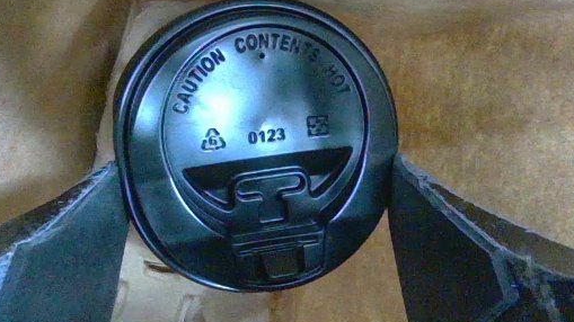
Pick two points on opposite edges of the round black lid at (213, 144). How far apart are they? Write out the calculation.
True size ≈ 6.8 cm
Endpoints: (115, 144), (396, 144)
Size in the image = 396 - 115 = 281 px
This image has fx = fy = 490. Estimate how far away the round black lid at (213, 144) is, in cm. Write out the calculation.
Depth = focal length × true size / size in the image = 490 × 6.8 / 281 = 11.9 cm
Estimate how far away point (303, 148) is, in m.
0.118
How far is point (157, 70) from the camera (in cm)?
11.0
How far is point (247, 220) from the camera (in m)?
0.117
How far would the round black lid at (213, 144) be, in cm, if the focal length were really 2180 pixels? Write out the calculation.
Depth = focal length × true size / size in the image = 2180 × 6.8 / 281 = 52.8 cm
